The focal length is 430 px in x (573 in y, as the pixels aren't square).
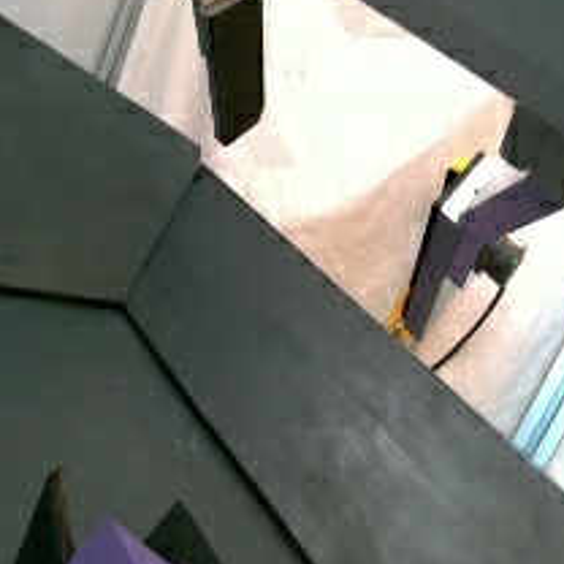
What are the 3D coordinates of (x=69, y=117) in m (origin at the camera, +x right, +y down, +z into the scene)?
(-0.235, -0.136, 0.474)

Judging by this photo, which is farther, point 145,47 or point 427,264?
point 145,47

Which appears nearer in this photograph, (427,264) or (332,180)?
(427,264)

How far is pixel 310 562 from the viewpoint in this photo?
14.01 inches

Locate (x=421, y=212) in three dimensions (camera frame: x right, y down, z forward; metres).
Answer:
(0.186, -0.069, 0.560)

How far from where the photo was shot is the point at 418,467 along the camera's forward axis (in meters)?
0.396

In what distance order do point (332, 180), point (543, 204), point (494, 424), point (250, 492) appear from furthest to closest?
1. point (332, 180)
2. point (494, 424)
3. point (250, 492)
4. point (543, 204)

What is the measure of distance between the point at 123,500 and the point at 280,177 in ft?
1.511

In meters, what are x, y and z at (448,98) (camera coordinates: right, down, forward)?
(0.220, -0.181, 0.555)

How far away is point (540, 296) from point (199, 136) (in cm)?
60.0

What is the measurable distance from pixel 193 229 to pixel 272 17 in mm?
344

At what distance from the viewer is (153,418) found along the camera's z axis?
0.394m

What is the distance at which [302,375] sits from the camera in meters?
0.451

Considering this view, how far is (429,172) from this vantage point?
0.552 m

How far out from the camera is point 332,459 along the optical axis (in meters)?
0.401

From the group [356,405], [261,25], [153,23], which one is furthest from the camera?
[153,23]

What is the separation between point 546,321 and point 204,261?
0.415 meters

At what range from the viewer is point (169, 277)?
531mm

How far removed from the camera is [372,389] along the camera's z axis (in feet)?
1.448

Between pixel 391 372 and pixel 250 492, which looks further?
pixel 391 372

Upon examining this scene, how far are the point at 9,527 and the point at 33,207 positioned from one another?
26.4 cm

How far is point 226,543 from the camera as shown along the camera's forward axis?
0.328 m

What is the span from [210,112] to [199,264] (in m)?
0.337
